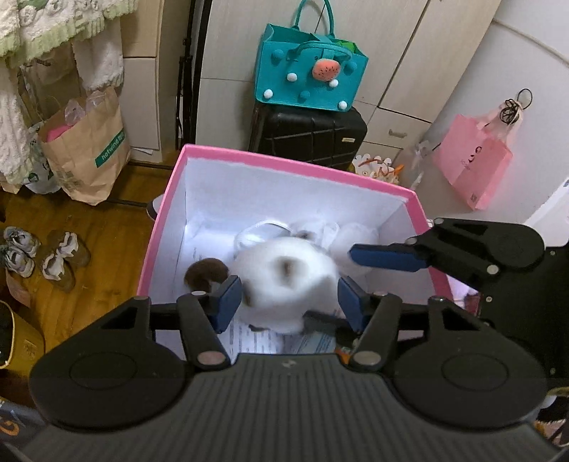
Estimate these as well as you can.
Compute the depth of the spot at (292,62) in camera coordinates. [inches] 23.9 in
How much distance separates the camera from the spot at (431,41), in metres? 0.735 m
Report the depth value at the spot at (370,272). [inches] 10.8 in
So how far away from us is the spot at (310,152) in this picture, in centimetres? 83.4 cm
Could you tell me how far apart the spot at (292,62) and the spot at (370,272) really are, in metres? 0.580 m
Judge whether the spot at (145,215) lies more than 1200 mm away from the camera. nope
